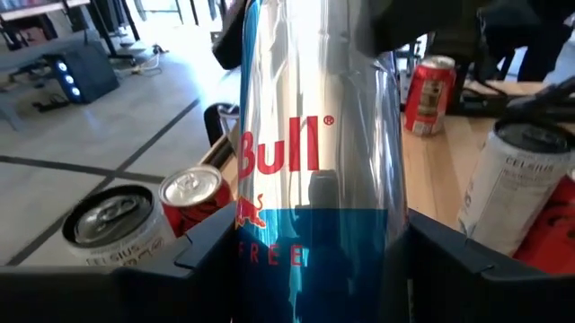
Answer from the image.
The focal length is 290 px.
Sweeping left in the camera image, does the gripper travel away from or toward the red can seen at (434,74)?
away from

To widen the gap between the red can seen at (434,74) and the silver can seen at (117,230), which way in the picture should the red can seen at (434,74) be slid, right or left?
right

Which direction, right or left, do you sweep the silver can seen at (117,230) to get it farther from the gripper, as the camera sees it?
left

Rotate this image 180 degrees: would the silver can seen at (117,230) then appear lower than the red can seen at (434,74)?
no

